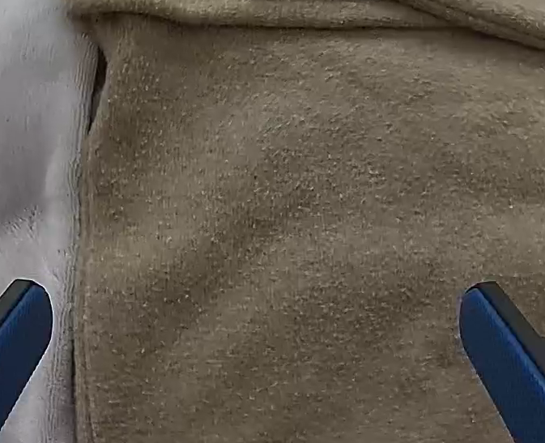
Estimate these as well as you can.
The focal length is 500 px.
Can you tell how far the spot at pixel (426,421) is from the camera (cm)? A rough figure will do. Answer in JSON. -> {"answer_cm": 21}
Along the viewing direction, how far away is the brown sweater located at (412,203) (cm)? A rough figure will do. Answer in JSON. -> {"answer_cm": 22}
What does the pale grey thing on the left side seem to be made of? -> Soft, fuzzy fabric
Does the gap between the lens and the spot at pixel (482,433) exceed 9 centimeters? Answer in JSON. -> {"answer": true}
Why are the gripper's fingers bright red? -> The gripper's fingers aren't red; they are blue with black edges.
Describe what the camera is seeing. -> A brownish, slightly pilled piece of fabric fills most of the view, with a fold along its top edge. A pale grey, soft-looking fabric lies along the left side. The tips of two gripper fingers show at the lower left and lower right.
